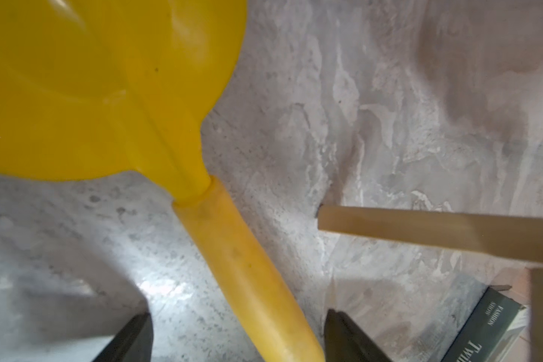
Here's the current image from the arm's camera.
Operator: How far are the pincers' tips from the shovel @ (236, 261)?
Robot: The fingertips are 28 millimetres from the shovel @ (236, 261).
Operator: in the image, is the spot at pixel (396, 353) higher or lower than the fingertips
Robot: In the image, the spot at pixel (396, 353) appears lower than the fingertips.
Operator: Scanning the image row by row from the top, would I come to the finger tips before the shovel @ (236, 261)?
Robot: No.
